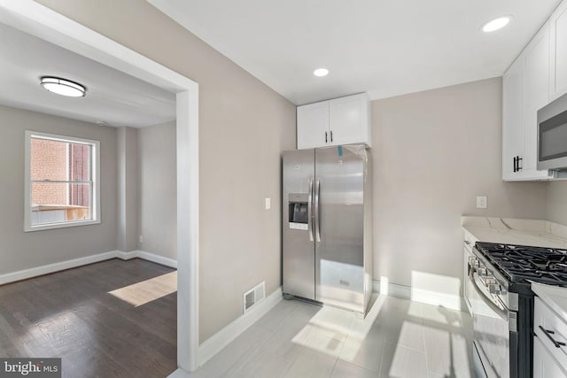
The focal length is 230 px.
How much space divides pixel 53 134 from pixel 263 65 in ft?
12.6

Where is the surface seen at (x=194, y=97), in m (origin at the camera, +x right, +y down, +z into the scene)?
(-0.67, -0.69, 1.76)

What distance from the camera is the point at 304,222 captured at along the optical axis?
2768 millimetres

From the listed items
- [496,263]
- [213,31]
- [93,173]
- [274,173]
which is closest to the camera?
[496,263]

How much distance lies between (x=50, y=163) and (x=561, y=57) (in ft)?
20.1

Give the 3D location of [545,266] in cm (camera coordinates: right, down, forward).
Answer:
(144, 43, 128)

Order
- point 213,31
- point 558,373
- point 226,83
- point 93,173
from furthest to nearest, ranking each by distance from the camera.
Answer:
point 93,173, point 226,83, point 213,31, point 558,373

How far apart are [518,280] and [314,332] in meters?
1.66

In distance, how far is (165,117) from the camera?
3.90 m

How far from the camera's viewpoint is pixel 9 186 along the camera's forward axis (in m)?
3.36

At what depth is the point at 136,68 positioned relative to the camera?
1.40 meters

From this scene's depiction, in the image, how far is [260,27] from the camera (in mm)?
1724

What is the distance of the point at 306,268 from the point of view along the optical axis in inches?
108

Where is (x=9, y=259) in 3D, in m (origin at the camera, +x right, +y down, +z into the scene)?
(-3.94, 1.02, 3.35)

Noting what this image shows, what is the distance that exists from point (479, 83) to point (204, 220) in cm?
316

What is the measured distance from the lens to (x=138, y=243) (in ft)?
15.1

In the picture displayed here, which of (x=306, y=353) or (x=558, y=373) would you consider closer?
(x=558, y=373)

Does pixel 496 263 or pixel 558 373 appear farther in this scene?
pixel 496 263

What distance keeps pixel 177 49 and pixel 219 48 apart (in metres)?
0.43

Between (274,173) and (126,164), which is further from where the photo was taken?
(126,164)

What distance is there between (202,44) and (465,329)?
347 centimetres

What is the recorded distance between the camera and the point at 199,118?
1.83 metres

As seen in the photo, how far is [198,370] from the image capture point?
1756 mm
